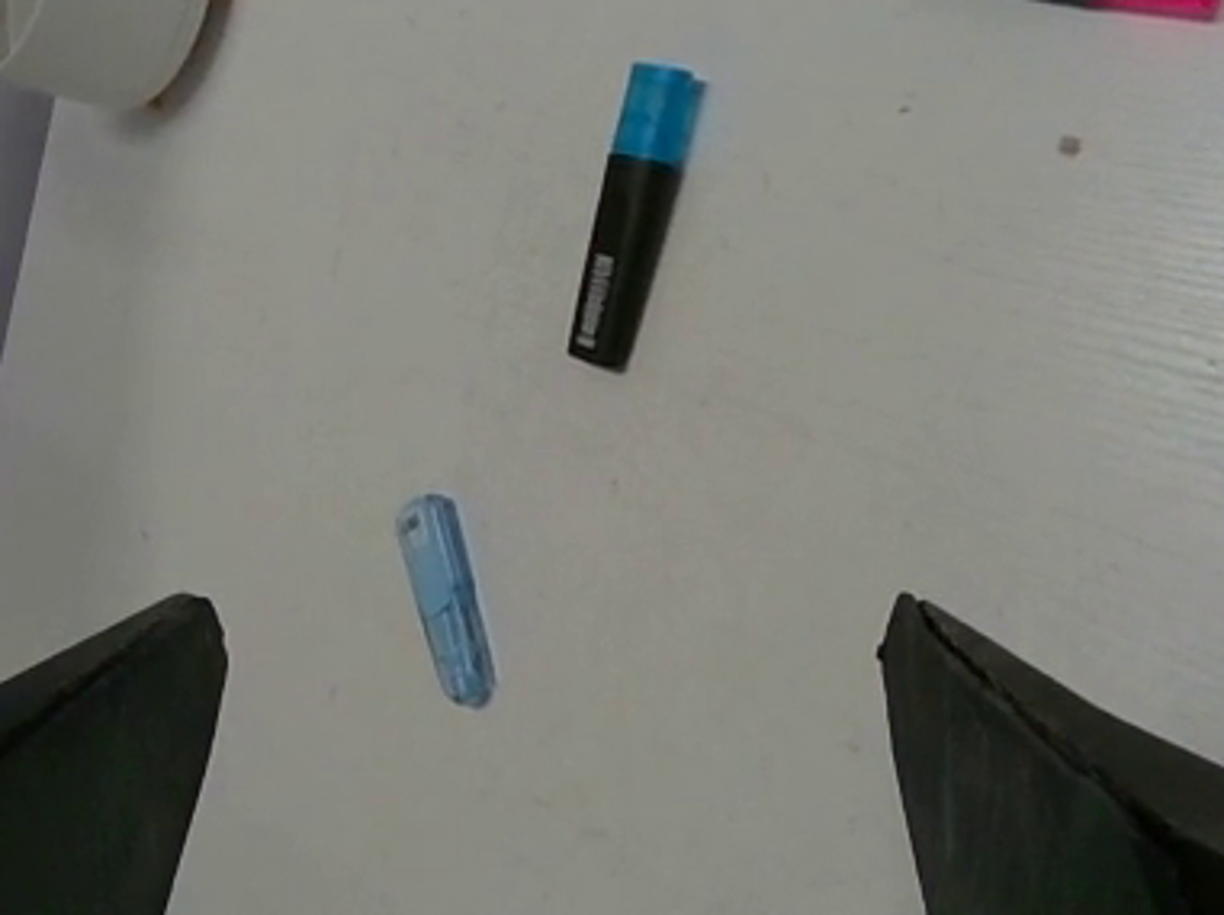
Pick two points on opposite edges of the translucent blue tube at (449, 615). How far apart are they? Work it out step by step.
Real size ≈ 8.7 cm
Edges: (421, 496), (472, 708)
Size in the image = √((472 - 421)² + (708 - 496)²) = 218 px
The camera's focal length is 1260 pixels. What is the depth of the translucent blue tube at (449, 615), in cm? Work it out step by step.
Distance = focal length · real size / size in the image = 1260 · 8.7 / 218 = 50.3 cm
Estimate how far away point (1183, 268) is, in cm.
31.8
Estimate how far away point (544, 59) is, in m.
0.49
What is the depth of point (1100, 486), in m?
0.33
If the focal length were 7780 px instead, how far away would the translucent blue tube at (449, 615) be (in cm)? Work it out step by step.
Distance = focal length · real size / size in the image = 7780 · 8.7 / 218 = 310.5 cm
